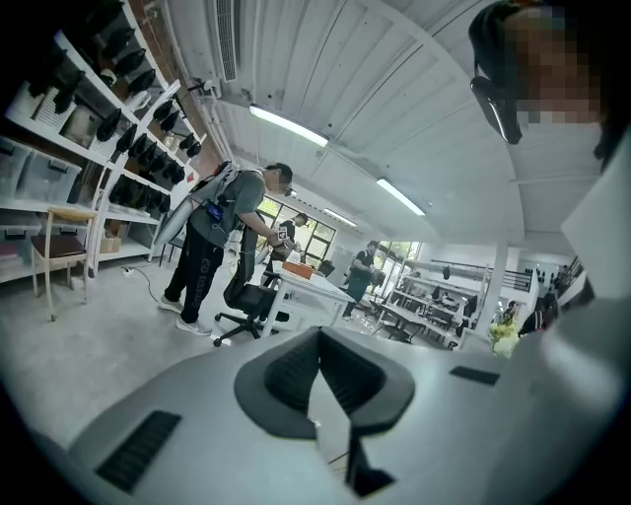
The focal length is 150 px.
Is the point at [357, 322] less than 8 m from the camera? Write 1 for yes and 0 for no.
1

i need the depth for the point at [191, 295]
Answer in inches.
It's 36 in away.

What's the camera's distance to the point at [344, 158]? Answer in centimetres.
The camera is 216 cm from the point at [344, 158].

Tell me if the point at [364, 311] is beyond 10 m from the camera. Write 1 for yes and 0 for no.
0

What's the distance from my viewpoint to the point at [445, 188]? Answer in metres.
That's 1.91 m.

